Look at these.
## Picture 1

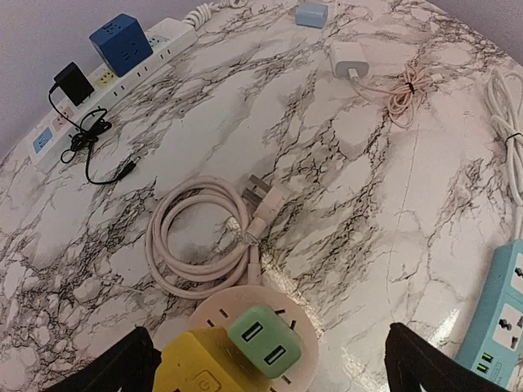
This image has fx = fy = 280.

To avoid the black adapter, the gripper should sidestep right.
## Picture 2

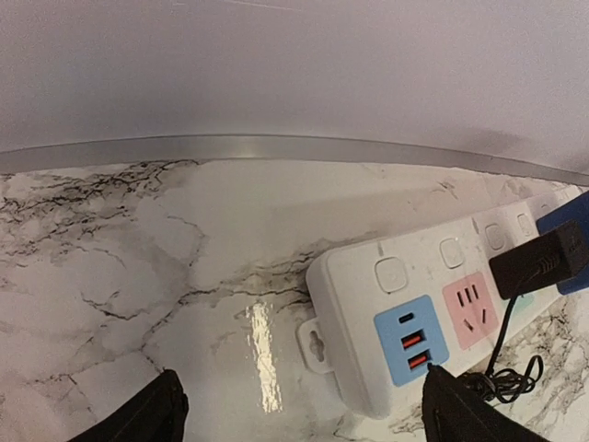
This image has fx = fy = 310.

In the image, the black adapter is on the right.
